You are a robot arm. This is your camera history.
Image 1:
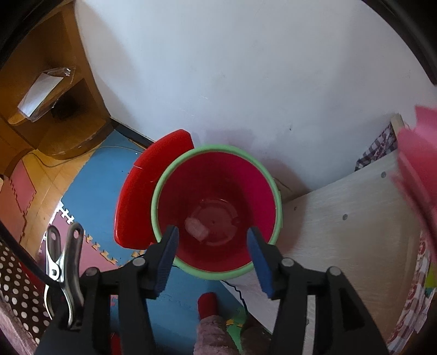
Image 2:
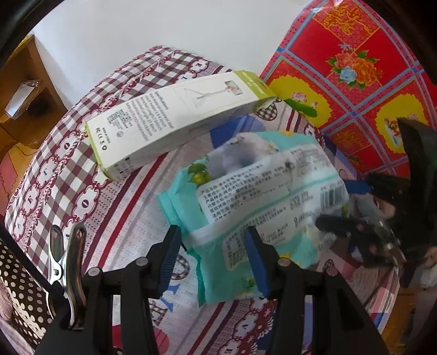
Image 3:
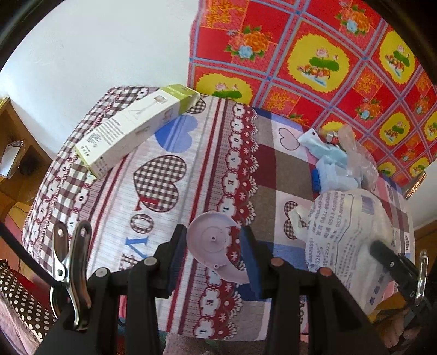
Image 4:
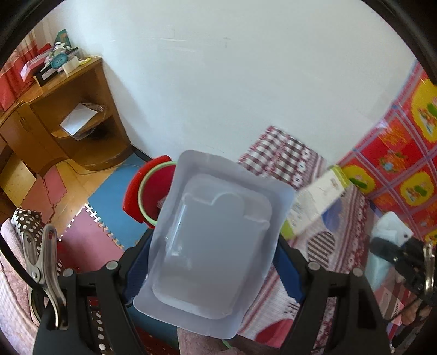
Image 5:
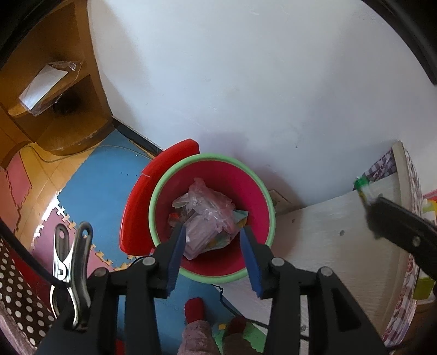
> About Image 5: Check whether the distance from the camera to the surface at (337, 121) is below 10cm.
Nope
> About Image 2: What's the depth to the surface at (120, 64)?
27.7cm
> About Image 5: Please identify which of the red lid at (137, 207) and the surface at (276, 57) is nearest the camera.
The surface at (276, 57)
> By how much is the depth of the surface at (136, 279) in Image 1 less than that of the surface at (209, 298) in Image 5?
61.3cm
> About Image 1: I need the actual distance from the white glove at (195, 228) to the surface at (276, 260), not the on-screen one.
42.6cm
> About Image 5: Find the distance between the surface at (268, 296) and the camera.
6.2cm
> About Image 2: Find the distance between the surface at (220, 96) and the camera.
14.6cm
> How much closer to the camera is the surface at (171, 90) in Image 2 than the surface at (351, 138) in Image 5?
8.4cm
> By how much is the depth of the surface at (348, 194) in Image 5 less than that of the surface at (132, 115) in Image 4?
46.7cm
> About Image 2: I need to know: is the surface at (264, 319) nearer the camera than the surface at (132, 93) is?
Yep
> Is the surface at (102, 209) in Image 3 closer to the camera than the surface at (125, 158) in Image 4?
Yep
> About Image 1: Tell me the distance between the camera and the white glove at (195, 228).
48.8cm
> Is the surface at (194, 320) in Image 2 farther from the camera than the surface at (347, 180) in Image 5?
Nope
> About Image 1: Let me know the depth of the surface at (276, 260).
7.8cm
